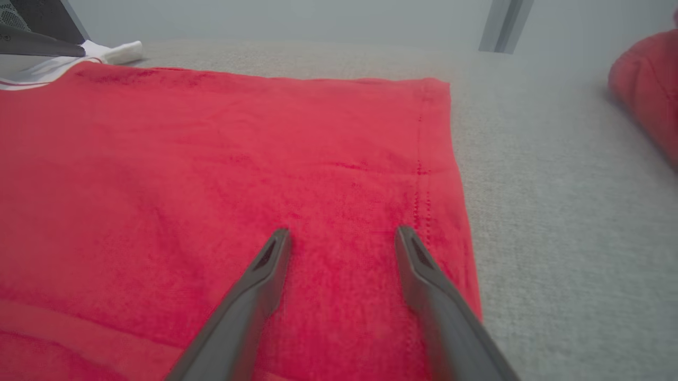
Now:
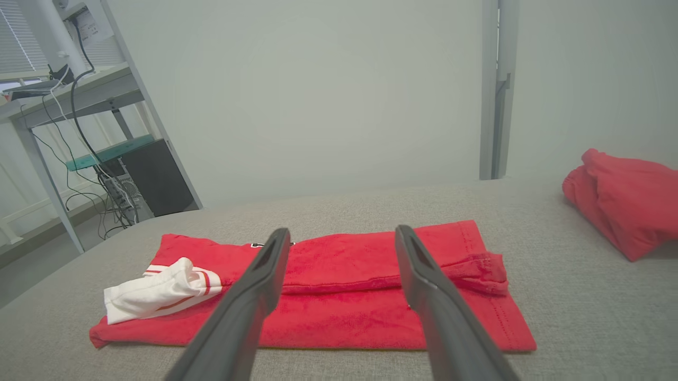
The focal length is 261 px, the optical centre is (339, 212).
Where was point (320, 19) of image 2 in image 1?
out of view
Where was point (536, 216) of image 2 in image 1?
[559, 108]
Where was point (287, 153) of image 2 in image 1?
out of view
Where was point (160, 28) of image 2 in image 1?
out of view
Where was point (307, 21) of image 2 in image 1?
out of view
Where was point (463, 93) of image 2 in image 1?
out of view
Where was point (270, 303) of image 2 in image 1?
on the gripper
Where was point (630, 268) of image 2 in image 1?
out of view
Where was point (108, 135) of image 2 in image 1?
out of view
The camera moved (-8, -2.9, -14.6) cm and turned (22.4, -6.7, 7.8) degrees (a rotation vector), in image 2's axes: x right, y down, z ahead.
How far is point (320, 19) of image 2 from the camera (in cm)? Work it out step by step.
In image 1: out of view, so can't triangulate
Depth by eye ≈ 62.3 cm
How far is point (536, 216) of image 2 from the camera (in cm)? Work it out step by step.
In image 1: (559, 108)
Lens distortion: too large to triangulate
Depth by eye ≈ 32.0 cm
